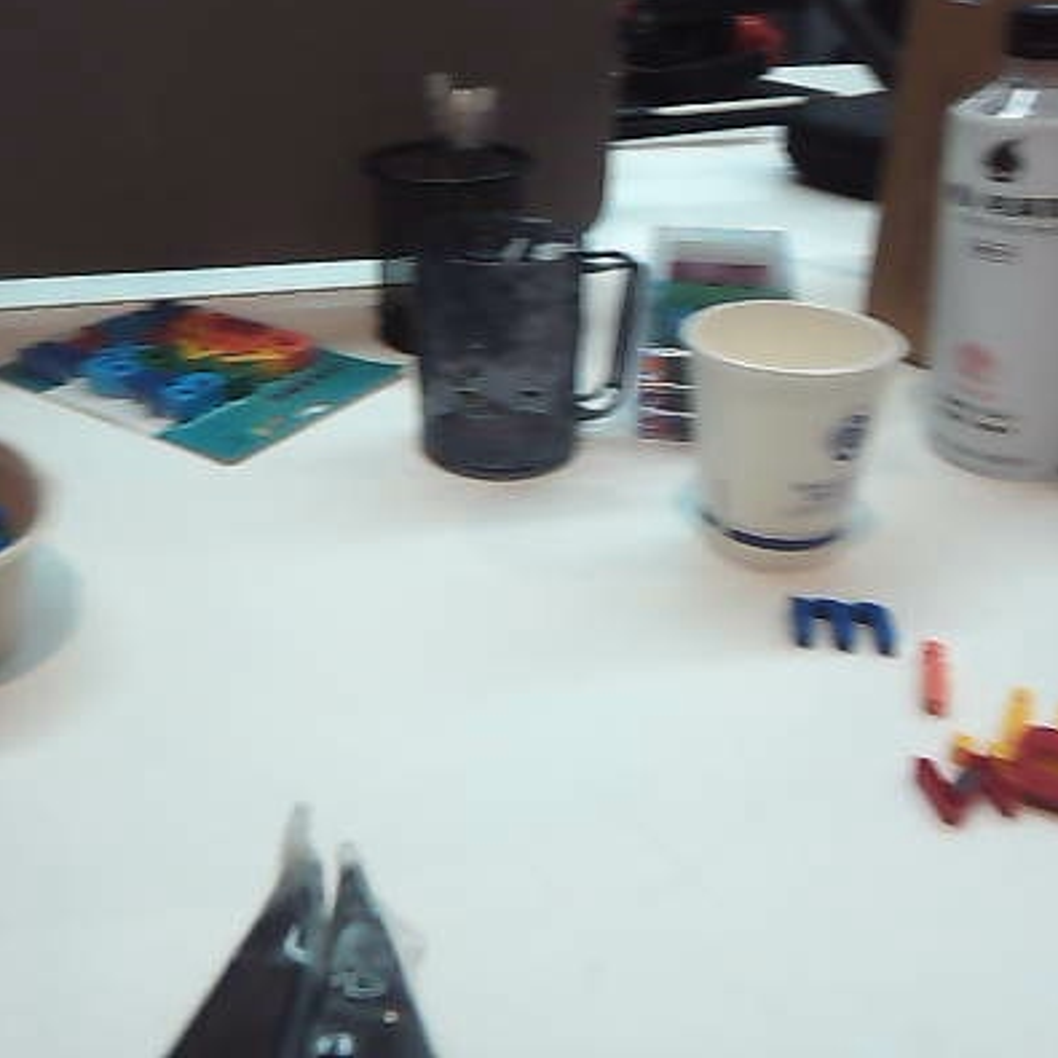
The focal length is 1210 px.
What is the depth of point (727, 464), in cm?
44.7
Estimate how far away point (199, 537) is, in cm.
48.1
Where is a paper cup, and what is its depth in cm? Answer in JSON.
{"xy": [788, 376], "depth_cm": 41.3}
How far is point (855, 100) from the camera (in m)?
1.014
